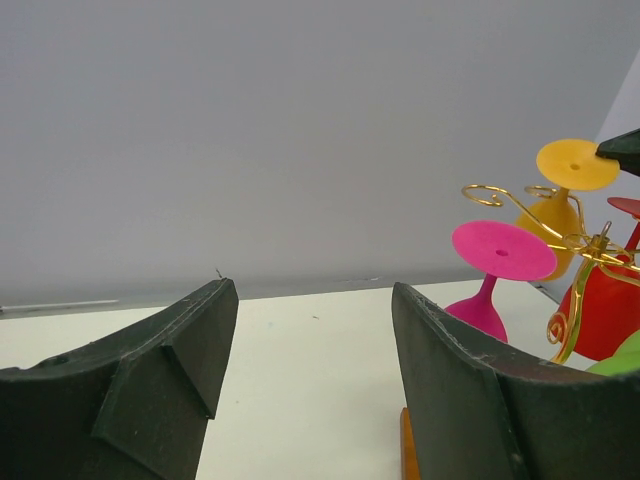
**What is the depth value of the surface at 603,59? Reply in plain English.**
Close to 772 mm.

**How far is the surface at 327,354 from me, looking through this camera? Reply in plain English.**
Somewhere near 634 mm.

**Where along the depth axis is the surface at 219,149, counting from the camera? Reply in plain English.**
618 mm.

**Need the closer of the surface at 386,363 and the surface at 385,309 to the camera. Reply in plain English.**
It's the surface at 386,363.

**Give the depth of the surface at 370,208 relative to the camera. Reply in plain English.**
Maybe 773 mm.

